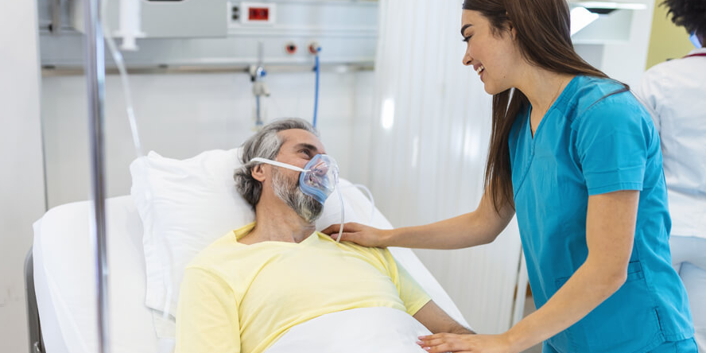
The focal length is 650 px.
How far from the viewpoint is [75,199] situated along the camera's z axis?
2.44 meters

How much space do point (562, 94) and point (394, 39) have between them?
1383 mm

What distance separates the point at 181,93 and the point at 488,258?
1.31m

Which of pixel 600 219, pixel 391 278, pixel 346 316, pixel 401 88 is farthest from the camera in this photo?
pixel 401 88

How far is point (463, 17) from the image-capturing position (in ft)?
4.02

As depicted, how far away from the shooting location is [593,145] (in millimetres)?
1066

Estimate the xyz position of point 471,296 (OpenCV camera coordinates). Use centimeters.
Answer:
(42, 43, 230)

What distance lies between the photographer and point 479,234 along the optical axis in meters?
1.51

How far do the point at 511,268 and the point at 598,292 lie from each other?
1011 mm

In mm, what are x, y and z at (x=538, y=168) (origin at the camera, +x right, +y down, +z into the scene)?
(355, -14, 1226)

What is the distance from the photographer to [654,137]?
1.11 m

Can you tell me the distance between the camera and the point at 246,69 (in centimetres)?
253

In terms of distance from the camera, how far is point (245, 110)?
8.60 ft

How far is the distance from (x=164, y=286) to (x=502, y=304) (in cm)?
111

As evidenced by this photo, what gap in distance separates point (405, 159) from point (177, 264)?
43.9 inches

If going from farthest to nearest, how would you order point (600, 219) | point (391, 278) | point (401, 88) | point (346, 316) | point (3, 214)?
point (401, 88), point (3, 214), point (391, 278), point (346, 316), point (600, 219)

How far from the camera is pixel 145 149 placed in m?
2.49

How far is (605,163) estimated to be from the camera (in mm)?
1043

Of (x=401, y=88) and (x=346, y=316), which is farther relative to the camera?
(x=401, y=88)

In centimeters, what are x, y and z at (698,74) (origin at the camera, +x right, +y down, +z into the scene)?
(95, -28, 175)

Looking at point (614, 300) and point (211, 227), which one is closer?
point (614, 300)

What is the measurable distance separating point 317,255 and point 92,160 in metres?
0.96

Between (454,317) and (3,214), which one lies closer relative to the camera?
(454,317)
